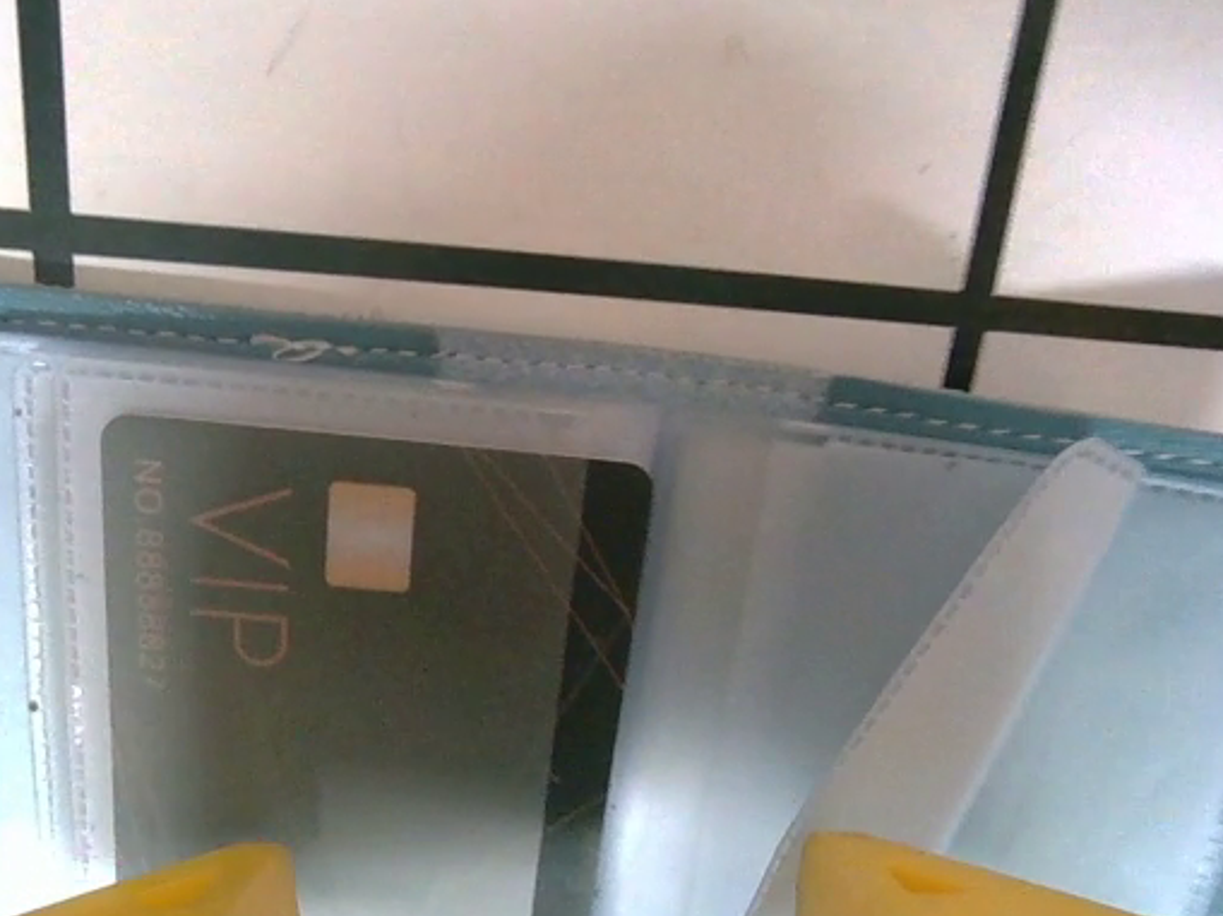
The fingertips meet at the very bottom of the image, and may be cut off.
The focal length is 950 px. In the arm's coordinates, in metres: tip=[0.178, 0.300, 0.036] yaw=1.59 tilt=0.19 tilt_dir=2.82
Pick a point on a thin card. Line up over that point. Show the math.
Thin card: pixel (368, 631)
Where the gripper would land: (536, 811)
Gap right in the image: about -0.018 m
Gap up in the image: about 0.022 m
Image right, in the arm's axes = (cos(yaw), sin(yaw)) = (cos(1.59), sin(1.59)) = (-0.019, 1.000)
Image up, in the arm's axes = (-sin(yaw), cos(yaw)) = (-1.000, -0.019)
Move = gap right * image right + gap up * image up = -0.018 * (-0.019, 1.000) + 0.022 * (-1.000, -0.019) = (-0.022, -0.018) m
Target = tip + move = (0.178, 0.300) + (-0.022, -0.018) = (0.156, 0.282) m
Length of the move = sqrt((-0.022)^2 + (-0.018)^2) = 0.028 m
Lined up already (within 0.02 m)? 0.028 >= 0.02, so no
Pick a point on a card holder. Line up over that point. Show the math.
Card holder: pixel (827, 510)
Where the gripper would land: (536, 811)
Gap right in the image: about 0.033 m
Gap up in the image: about 0.033 m
Image right, in the arm's axes = (cos(yaw), sin(yaw)) = (cos(1.59), sin(1.59)) = (-0.019, 1.000)
Image up, in the arm's axes = (-sin(yaw), cos(yaw)) = (-1.000, -0.019)
Move = gap right * image right + gap up * image up = 0.033 * (-0.019, 1.000) + 0.033 * (-1.000, -0.019) = (-0.034, 0.032) m
Target = tip + move = (0.178, 0.300) + (-0.034, 0.032) = (0.144, 0.332) m
Length of the move = sqrt((-0.034)^2 + 0.032^2) = 0.047 m
Lined up already (within 0.02 m)? 0.047 >= 0.02, so no
